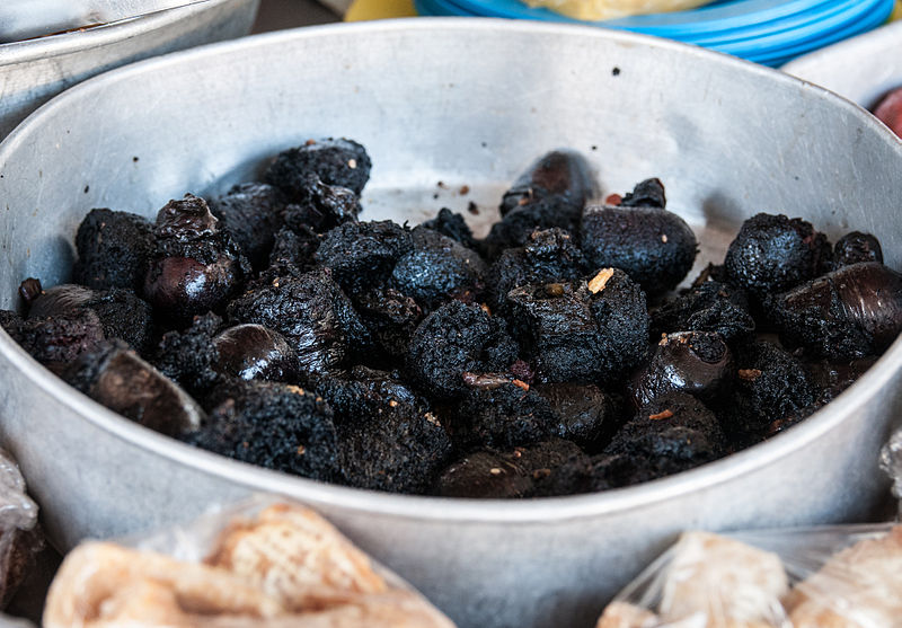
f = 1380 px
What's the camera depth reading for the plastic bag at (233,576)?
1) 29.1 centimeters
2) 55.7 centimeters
2
